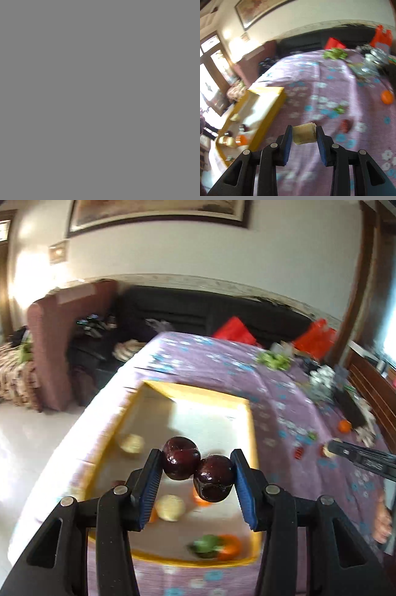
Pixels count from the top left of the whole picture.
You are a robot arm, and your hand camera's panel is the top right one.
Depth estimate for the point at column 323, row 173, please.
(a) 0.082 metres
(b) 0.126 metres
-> b
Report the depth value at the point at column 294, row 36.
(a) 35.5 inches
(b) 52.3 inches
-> b
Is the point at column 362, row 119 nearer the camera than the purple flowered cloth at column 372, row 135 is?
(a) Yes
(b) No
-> b
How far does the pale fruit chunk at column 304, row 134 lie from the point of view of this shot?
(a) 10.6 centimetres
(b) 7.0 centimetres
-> a
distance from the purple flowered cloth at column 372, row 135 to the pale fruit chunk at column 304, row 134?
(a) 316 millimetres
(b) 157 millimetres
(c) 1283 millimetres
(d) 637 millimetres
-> b
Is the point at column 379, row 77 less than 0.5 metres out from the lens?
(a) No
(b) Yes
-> b
